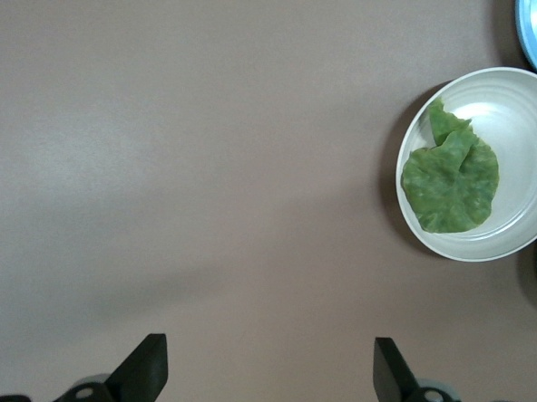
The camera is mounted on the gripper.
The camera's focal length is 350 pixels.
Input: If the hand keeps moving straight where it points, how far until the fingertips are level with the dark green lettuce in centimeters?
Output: 20.8 centimetres
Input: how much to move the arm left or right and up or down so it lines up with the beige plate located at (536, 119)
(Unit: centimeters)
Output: right by 26.3 centimetres / up by 15.1 centimetres
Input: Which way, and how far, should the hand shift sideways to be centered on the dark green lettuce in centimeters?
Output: right by 17.4 centimetres
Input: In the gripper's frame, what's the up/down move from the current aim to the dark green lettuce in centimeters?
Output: up by 8.8 centimetres
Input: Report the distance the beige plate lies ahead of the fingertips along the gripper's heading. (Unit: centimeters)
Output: 21.3 centimetres
